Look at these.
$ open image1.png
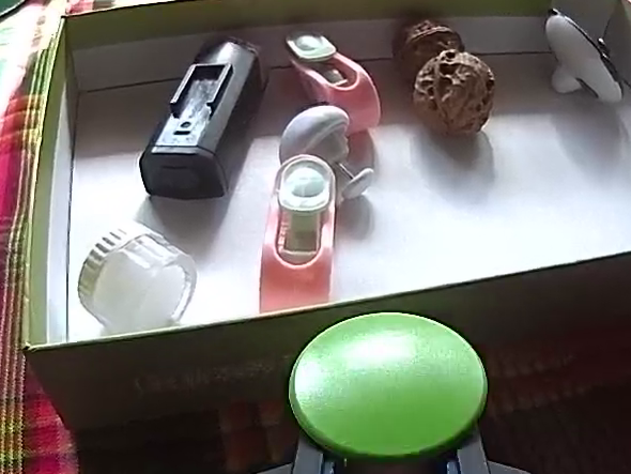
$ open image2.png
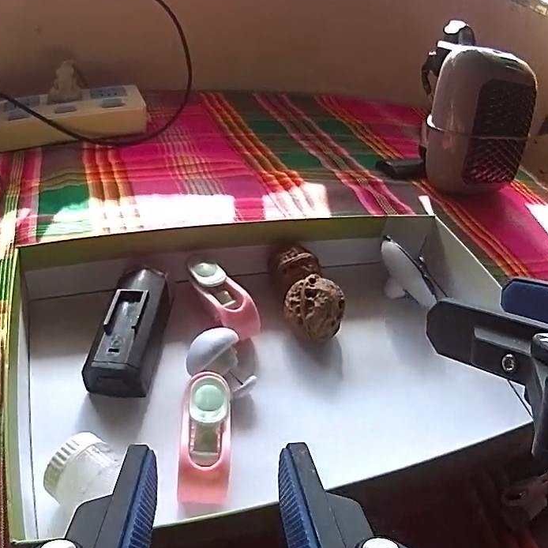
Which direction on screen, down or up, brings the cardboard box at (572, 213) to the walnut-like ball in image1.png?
up
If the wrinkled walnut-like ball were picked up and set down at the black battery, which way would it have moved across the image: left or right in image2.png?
left
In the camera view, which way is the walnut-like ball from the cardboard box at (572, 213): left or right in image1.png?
left
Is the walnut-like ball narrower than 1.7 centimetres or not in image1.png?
no
